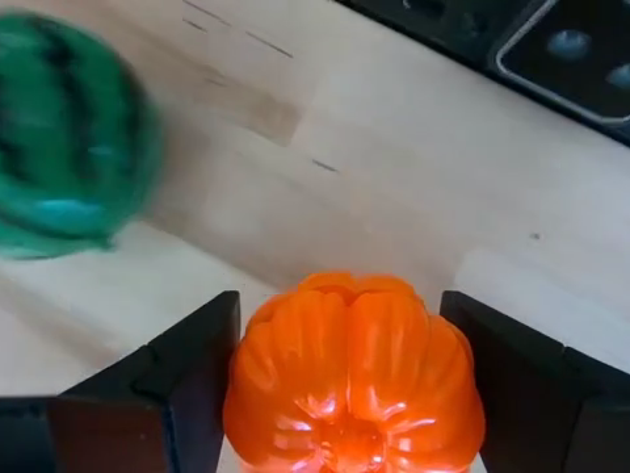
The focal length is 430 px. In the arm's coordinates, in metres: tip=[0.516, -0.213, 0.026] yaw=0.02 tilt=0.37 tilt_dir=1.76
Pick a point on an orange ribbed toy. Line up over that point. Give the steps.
Orange ribbed toy: pixel (348, 368)
Spot straight below the gripper: (351, 315)
Gap right in the image ≈ -0.001 m
Gap up in the image ≈ -0.004 m
Image right, in the arm's axes = (cos(yaw), sin(yaw)) = (cos(0.02), sin(0.02)) = (1.000, 0.020)
Image up, in the arm's axes = (-sin(yaw), cos(yaw)) = (-0.020, 1.000)
Move = gap right · image right + gap up · image up = -0.001 · (1.000, 0.020) + (-0.004) · (-0.020, 1.000) = (-0.001, -0.004) m
New position = tip + move = (0.516, -0.213) + (-0.001, -0.004) = (0.515, -0.217) m
Length of the move = √((-0.001)² + (-0.004)²) = 0.004 m
Lined up before moving (within 0.02 m)? 0.004 < 0.02, so yes
